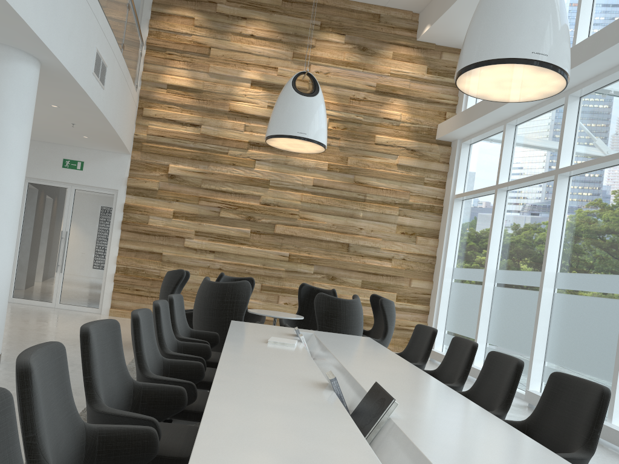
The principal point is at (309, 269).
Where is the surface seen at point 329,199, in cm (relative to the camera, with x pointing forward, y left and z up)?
(1046, -38, 137)

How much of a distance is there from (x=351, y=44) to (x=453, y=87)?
220cm

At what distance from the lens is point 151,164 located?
33.6 ft

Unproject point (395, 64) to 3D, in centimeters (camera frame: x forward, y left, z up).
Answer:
(1055, -168, 403)

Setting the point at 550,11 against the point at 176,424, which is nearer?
the point at 176,424

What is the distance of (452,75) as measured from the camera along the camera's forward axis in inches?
420

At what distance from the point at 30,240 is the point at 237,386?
9.05 metres

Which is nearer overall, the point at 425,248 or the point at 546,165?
the point at 546,165

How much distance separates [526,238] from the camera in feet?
26.7

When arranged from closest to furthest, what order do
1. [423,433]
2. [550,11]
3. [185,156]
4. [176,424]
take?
[423,433] < [176,424] < [550,11] < [185,156]

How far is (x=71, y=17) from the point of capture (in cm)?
549

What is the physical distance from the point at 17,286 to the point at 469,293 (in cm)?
844

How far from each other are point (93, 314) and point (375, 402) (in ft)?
28.3

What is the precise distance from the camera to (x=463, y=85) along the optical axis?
4.50 m

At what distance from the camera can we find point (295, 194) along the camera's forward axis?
34.2 ft

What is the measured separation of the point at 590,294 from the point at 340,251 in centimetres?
490

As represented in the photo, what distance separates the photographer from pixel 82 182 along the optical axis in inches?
400

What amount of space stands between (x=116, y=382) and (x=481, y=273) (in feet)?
25.2

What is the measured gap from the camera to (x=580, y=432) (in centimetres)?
287

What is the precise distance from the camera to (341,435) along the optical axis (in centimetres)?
213

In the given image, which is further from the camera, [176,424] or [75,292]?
[75,292]

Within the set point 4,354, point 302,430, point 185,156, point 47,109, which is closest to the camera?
point 302,430

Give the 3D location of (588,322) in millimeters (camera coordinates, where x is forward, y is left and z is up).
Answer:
(6534, -3400, -656)
